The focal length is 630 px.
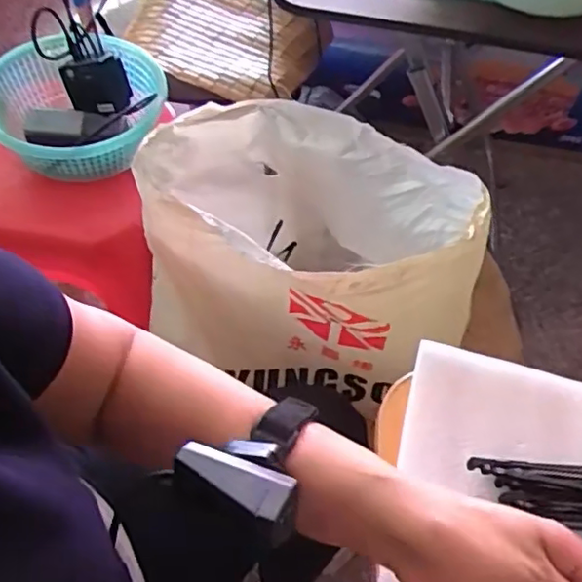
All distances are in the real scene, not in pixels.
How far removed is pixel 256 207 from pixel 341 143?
0.557 feet

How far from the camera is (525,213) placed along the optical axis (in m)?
1.54

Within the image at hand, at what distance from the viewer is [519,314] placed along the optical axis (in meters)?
1.46

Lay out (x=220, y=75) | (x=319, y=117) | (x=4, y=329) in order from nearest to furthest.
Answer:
(x=4, y=329) < (x=319, y=117) < (x=220, y=75)

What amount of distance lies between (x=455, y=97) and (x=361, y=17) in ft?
2.75

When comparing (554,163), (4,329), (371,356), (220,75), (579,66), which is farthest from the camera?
(554,163)

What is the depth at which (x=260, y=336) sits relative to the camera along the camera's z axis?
2.546ft

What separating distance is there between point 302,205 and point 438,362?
0.47 m

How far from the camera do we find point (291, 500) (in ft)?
1.07

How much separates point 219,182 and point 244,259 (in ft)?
0.93

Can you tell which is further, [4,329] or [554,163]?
[554,163]

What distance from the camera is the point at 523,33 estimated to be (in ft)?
2.57

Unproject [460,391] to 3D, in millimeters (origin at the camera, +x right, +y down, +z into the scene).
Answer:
(121, 72, 456)

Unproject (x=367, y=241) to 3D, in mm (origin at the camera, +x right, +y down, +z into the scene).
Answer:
(100, -65, 828)

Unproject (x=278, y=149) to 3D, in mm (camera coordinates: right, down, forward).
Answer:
(-17, -194, 862)

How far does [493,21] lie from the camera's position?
773mm

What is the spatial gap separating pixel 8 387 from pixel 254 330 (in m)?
0.48

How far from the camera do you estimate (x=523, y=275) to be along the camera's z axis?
1.46 m

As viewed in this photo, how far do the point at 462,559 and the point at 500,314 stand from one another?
90.8 cm

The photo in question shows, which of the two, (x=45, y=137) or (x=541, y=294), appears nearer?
(x=45, y=137)

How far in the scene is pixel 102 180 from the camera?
858mm

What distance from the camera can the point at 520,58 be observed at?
1474mm
